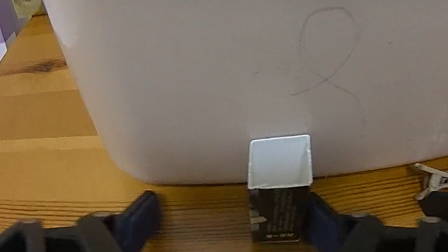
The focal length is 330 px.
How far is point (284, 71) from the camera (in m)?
0.105
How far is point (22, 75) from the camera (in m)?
0.241
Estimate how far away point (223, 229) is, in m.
0.153
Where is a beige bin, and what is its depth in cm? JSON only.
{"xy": [236, 20], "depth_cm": 8.9}
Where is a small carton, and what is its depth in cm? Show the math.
Location: (278, 163)
Opposite edges: (249, 191), (309, 187)
Apparent size = √((309 − 249)² + (191 − 187)²) = 60 px
Actual size ≈ 2.1 cm
Distance from the camera = focal length × actual size / apparent size = 330 × 2.1 / 60 = 11.6 cm
